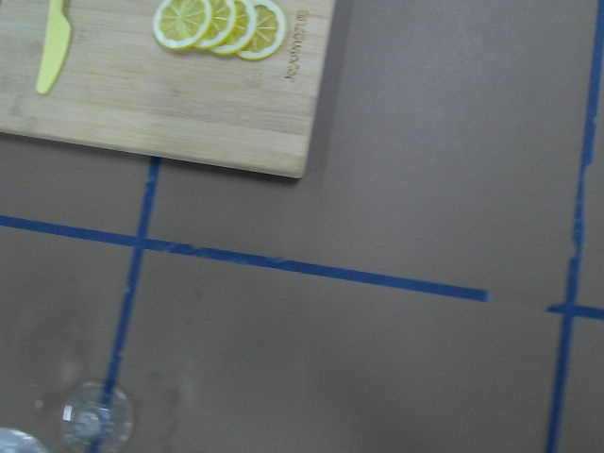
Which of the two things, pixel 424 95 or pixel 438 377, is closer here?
pixel 438 377

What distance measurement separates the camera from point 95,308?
0.405m

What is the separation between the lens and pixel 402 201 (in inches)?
15.88

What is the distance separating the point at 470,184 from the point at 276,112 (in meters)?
0.191

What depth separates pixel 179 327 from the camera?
40.0cm

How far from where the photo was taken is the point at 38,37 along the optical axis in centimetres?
42.2

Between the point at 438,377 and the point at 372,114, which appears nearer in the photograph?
the point at 438,377

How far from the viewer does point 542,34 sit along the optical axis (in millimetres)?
415

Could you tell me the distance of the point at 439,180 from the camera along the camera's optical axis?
404mm

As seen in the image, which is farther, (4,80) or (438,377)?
(4,80)

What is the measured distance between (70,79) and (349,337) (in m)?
0.357

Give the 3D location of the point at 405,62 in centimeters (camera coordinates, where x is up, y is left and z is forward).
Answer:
(15.6, -9.8, 41.8)

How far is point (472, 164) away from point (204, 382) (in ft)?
1.036

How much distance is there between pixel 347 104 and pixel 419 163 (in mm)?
88

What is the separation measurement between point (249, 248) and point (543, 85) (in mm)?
315

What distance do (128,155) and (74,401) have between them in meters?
0.233

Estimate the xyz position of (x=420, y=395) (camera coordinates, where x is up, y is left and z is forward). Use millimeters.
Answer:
(-151, -103, 384)

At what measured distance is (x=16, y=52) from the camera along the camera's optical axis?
421 mm

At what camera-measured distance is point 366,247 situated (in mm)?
400

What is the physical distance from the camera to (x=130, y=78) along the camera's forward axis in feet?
1.353

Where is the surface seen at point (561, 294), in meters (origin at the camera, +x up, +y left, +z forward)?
(-0.062, -0.230, 0.388)
